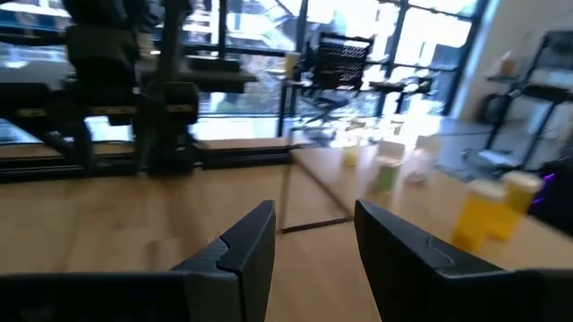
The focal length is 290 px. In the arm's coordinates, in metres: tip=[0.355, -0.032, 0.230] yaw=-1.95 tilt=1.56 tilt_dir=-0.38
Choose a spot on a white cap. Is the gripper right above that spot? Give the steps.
White cap: pixel (517, 178)
Spot straight below the gripper: below the image
Offset right in the image ≈ 0.196 m
Offset up in the image ≈ 0.142 m
Image right, in the arm's axes = (cos(yaw), sin(yaw)) = (cos(-1.95), sin(-1.95)) = (-0.370, -0.929)
Image up, in the arm's axes = (-sin(yaw), cos(yaw)) = (0.929, -0.370)
Move = offset right × image right + offset up × image up = 0.196 × (-0.370, -0.929) + 0.142 × (0.929, -0.370) = (0.059, -0.235) m
Goal = tip + move = (0.355, -0.032) + (0.059, -0.235) = (0.414, -0.267) m
Distance to move = √(0.059² + (-0.235)²) = 0.242 m
Lined up (within 0.02 m)? 0.242 ≥ 0.02, so no
